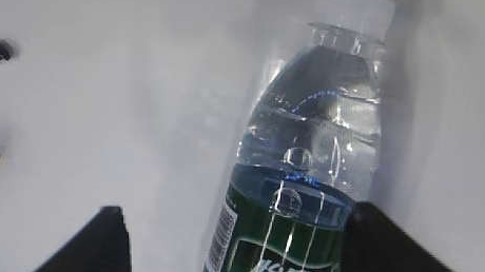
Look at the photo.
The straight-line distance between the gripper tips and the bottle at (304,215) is 3.6 in.
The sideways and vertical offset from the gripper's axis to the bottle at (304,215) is 1.2 in to the right and 2.0 in down.
